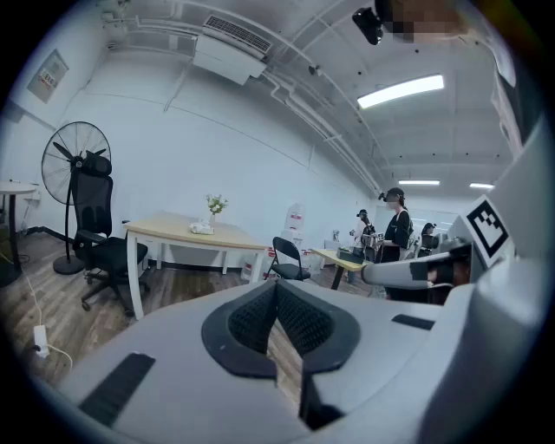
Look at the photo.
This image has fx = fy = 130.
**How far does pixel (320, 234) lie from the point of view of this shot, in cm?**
294.3

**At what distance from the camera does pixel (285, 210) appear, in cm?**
230.6

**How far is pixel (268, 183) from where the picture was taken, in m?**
2.062

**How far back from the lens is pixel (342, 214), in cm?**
340.0

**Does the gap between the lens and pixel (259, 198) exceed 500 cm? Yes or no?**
no

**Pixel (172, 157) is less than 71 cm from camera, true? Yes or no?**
no

